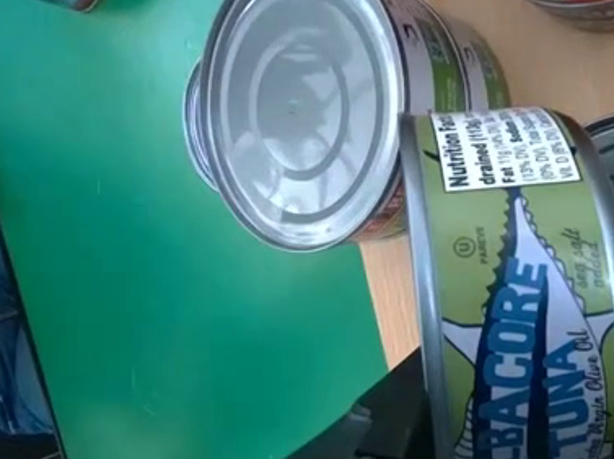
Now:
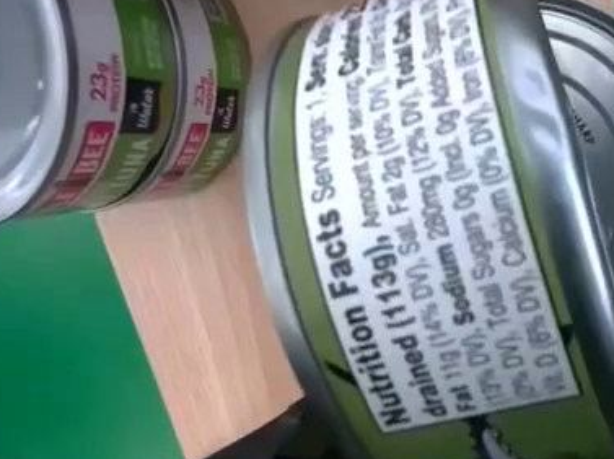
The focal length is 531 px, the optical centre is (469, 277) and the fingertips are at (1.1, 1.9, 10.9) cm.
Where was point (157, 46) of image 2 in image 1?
[454, 100]
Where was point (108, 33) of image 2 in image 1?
[427, 95]
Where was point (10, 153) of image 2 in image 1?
[344, 193]
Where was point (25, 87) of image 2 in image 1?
[364, 138]
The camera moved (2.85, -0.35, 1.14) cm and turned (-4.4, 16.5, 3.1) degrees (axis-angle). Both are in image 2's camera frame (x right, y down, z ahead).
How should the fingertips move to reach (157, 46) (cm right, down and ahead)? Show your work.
Same point in image 1: (454, 100)
Lens distortion: small
With the camera's turn undone = (454, 100) rotated by (4.4, -16.5, -3.1) degrees = (280, 47)
Parallax in x = 280 − 157 = 123 px
Pixels from centre = 280 − 469 = -189 px
Depth = (focal length × move right − pixels from centre × move ahead) / parallax = (531 × 2.85 − (-189) × 1.14) / 123 = (1513.35 − (-215.46)) / 123 = 1728.81 / 123 = 14.1 cm
Right of the camera = (x − centre x) × depth / focal length = (157 − 469) × 14.1 / 531 = -8.3 cm
Down from the camera = (y − centre y) × depth / focal length = (46 − 277) × 14.1 / 531 = -6.1 cm
Offset = (right, down, depth) − fingertips = (-8.3, -6.1, 14.1) − (1.1, 1.9, 10.9) = (-9.4, -8.0, 3.2) cm
Between the fingers? no
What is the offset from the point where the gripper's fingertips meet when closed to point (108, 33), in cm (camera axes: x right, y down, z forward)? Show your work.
Same point in image 1: (427, 95)
Lens distortion: small
With the camera's turn undone = (427, 95) rotated by (4.4, -16.5, -3.1) degrees = (248, 40)
Parallax in x = 248 − 108 = 140 px
Pixels from centre = 248 − 469 = -221 px
Depth = (focal length × move right − pixels from centre × move ahead) / parallax = (531 × 2.85 − (-221) × 1.14) / 140 = (1513.35 − (-251.94)) / 140 = 1765.29 / 140 = 12.6 cm
Right of the camera ≈ -8.7 cm
Down from the camera ≈ -5.9 cm
Offset = (right, down, depth) − fingertips = (-8.7, -5.9, 12.6) − (1.1, 1.9, 10.9) = (-9.8, -7.8, 1.7) cm
Between the fingers? no
